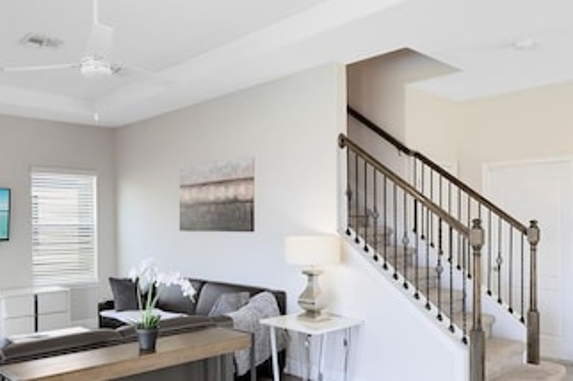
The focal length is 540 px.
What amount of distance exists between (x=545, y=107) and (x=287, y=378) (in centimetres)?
381

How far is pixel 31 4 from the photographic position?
3.80m

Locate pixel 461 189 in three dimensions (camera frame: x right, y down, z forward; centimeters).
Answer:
(167, 1, 545)

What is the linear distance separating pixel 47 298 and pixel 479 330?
15.9 feet

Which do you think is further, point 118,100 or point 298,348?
point 118,100

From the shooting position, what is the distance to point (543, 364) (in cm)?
487

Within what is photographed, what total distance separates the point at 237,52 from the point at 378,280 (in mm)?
2243

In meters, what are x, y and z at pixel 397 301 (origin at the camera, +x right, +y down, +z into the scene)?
(0.86, 0.89, 4.36)

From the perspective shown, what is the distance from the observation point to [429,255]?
590 cm

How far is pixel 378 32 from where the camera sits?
4.08m

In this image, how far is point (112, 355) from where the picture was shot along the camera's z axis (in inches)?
107

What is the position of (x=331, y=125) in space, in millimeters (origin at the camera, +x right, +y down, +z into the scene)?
(376, -557, 4863)

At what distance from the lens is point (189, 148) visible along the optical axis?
632 centimetres

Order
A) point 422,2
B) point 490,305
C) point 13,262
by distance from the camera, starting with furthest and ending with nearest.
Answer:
point 13,262 > point 490,305 > point 422,2

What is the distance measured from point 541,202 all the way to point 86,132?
18.5 ft

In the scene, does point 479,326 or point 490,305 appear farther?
point 490,305

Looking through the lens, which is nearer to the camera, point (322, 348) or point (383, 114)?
point (322, 348)

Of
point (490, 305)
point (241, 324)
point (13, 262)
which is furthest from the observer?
point (13, 262)

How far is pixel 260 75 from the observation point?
5159 mm

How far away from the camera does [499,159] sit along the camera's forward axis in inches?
247

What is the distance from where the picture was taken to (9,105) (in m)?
6.10

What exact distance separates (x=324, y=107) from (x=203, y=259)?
2289mm

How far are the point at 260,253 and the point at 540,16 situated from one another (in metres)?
3.06
